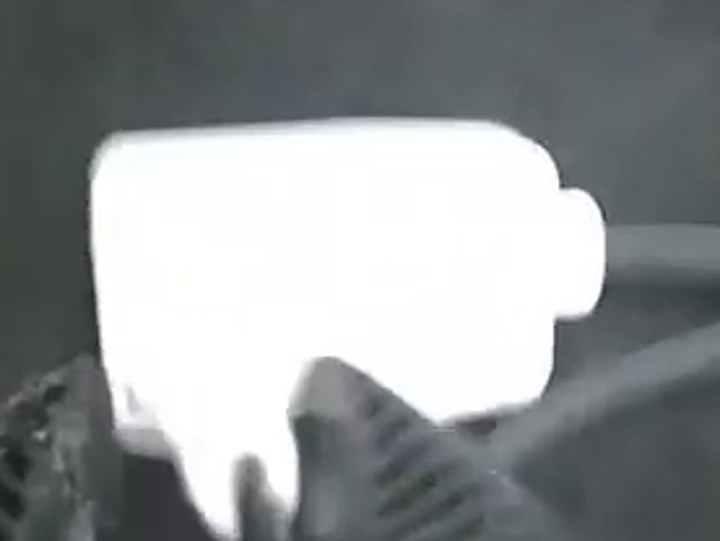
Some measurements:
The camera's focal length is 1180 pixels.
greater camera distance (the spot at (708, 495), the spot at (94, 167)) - The spot at (708, 495)
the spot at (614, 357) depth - 15 centimetres
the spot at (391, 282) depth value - 13 centimetres
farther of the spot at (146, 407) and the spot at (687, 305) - The spot at (687, 305)
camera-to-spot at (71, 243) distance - 14 centimetres
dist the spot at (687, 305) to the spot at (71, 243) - 8 centimetres
